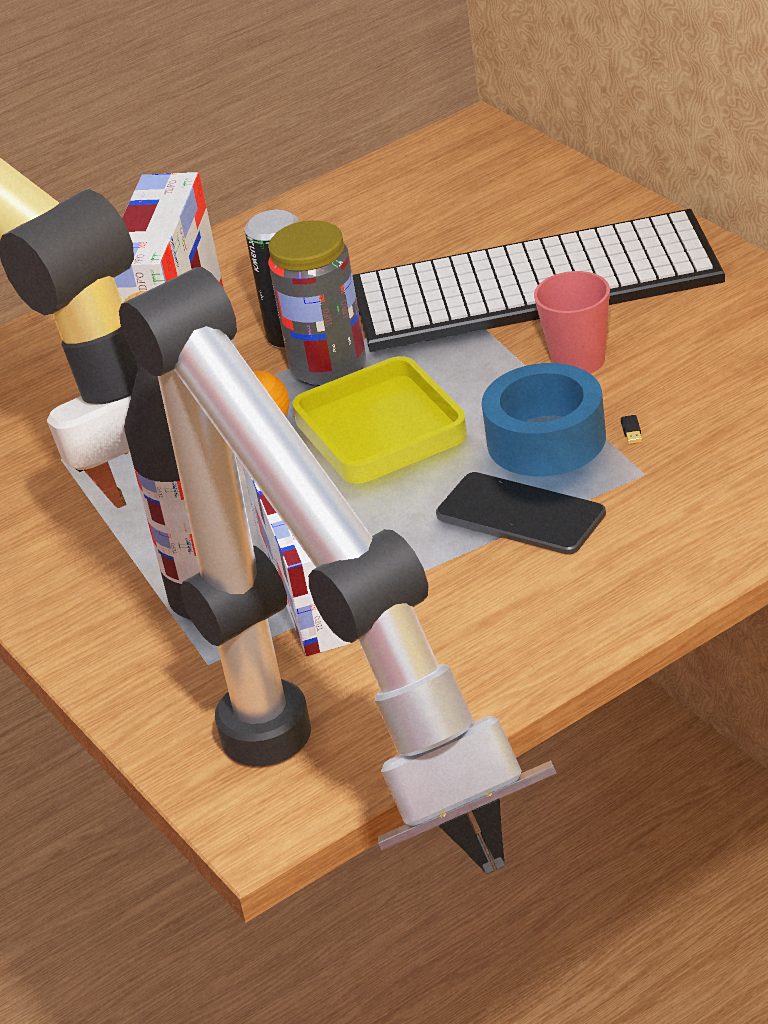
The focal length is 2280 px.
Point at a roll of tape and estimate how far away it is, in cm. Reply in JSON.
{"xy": [547, 438], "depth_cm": 201.8}
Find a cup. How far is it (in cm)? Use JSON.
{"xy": [574, 318], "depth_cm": 210.9}
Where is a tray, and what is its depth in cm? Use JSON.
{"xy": [379, 419], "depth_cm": 214.3}
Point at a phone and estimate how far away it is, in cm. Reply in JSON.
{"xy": [521, 512], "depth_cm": 199.4}
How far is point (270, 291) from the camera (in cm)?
221.9
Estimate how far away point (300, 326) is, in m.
2.160
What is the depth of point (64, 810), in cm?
288.8
